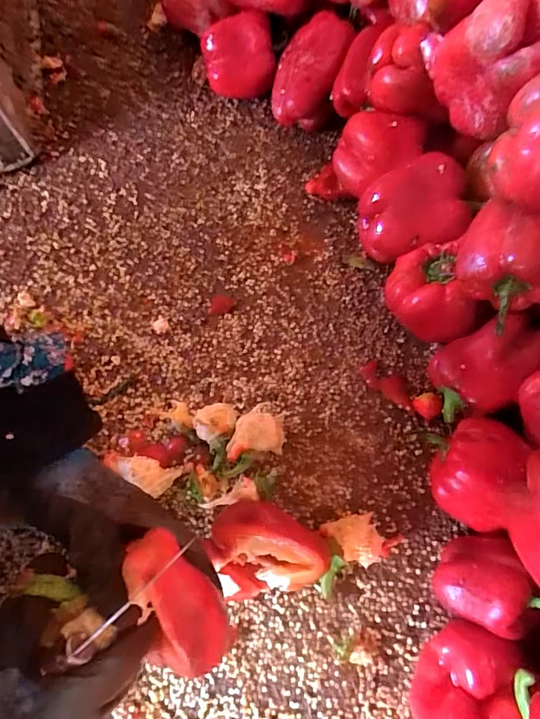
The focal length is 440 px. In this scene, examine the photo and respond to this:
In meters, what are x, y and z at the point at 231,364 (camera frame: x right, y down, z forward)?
(-0.041, 0.006, 0.475)

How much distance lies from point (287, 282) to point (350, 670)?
15.30 inches

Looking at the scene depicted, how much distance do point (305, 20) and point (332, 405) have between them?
481mm

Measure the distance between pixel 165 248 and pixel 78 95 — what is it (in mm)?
301

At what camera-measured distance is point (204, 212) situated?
21.84 inches

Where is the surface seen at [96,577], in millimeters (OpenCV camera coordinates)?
(-104, 130, 261)

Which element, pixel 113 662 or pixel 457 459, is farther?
pixel 457 459

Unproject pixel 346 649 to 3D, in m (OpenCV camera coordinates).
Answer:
(0.067, 0.254, 0.370)

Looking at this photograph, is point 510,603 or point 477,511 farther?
point 477,511

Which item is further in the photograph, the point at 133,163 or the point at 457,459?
the point at 133,163

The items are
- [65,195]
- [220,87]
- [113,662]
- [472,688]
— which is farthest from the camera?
[220,87]

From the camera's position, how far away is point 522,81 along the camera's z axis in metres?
0.343

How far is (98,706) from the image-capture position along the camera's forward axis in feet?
0.761

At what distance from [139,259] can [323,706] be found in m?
0.488

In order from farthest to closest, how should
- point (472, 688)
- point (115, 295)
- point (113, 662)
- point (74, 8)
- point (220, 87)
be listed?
point (74, 8) → point (220, 87) → point (115, 295) → point (472, 688) → point (113, 662)

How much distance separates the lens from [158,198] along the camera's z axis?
56.9 cm

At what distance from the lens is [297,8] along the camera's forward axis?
58.9 centimetres

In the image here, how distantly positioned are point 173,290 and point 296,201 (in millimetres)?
186

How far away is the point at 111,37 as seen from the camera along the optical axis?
2.227 feet

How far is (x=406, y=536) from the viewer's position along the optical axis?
40.2 cm

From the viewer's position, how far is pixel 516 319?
387 mm

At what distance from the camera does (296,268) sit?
1.704 feet

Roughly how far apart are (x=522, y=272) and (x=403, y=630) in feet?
1.050
